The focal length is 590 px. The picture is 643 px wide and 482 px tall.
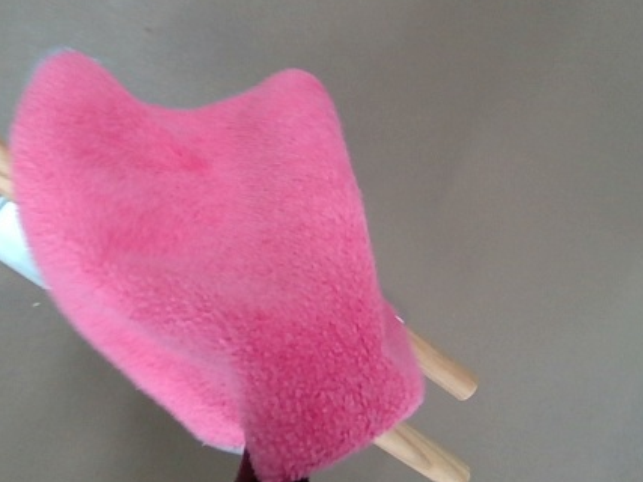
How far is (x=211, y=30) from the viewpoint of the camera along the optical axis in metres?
0.343

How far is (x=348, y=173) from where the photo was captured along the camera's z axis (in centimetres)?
16.5

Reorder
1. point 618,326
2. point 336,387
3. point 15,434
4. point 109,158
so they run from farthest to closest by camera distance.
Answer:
point 618,326
point 15,434
point 109,158
point 336,387

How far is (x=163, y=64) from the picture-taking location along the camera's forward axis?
33.3 cm

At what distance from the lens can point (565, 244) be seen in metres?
0.429

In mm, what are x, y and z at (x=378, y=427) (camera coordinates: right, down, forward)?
(13, 43, 136)

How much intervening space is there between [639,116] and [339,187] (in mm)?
395

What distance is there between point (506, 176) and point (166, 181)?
1.003 feet

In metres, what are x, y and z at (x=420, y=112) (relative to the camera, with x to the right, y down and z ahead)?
(0.066, -0.086, 0.390)

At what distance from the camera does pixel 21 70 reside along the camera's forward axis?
1.007 feet

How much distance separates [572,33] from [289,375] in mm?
405

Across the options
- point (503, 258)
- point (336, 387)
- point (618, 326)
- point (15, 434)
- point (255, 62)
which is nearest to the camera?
point (336, 387)

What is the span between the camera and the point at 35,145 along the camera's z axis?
149mm

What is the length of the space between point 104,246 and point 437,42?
316 mm

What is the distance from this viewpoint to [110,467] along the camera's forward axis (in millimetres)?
314

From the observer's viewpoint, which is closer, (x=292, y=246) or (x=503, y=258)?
(x=292, y=246)

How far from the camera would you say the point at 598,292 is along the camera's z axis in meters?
0.438

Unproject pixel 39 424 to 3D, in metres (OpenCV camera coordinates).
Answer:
(-0.148, 0.096, 0.303)

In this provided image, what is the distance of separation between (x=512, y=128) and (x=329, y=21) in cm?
15.1

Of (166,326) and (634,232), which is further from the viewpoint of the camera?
(634,232)

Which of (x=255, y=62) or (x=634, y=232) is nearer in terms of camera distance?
(x=255, y=62)

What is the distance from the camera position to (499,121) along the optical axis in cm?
41.2

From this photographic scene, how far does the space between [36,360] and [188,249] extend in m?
0.201
